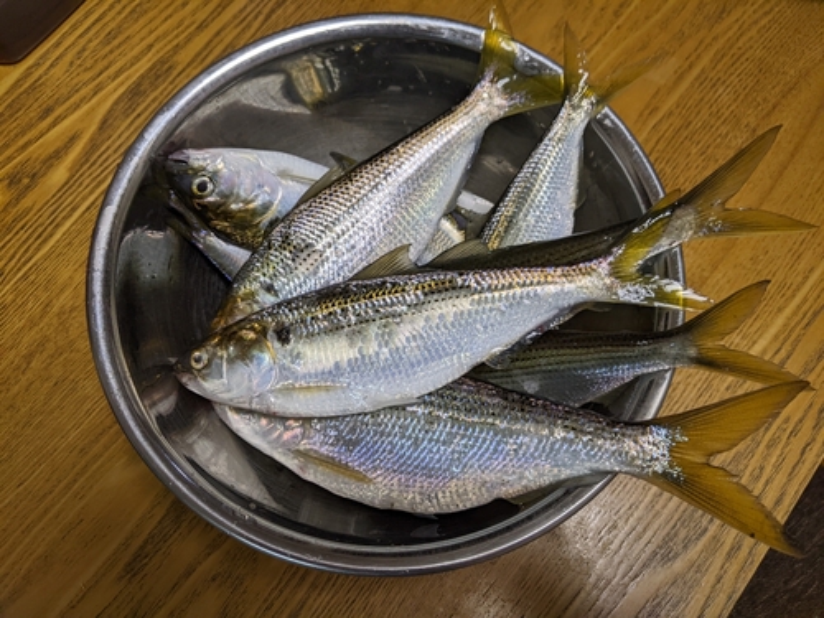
Query: Depth reading at the stainless steel bowl @ (187, 292)? Measure in centimetres.
Result: 53.1
Query: What distance separates the pile of fish @ (462, 313) from the camera? Measure in centimetres.
Result: 47.5
Query: please estimate depth for the spot at (320, 137)
Measure in centimetres.
Result: 57.1
Query: How far away does the metal bowl rim @ (117, 360) sit from the point where this was shot? Measure in centimetres.
Result: 47.4
Query: For this photo, is the fish @ (518, 449) or the spot at (697, 7) closer to the camera?
Result: fish @ (518, 449)
Query: What's the camera's distance to the spot at (449, 467)? Measure in centimetres.
Result: 48.8
